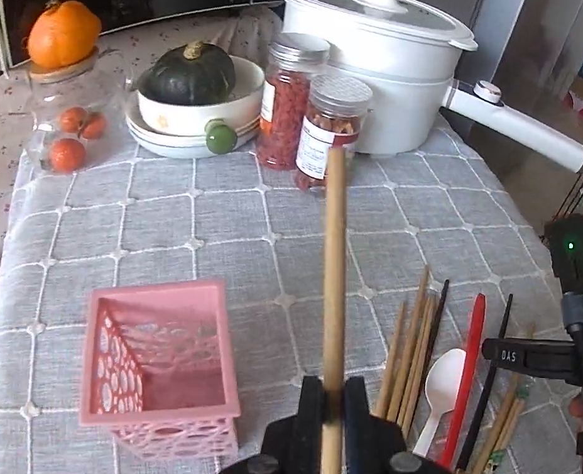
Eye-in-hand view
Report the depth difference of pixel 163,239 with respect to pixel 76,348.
8.5 cm.
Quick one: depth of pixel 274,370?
27.2 cm.
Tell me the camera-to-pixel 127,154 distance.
42.7 cm.
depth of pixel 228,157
43.9 cm.
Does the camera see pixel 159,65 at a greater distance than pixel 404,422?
Yes.
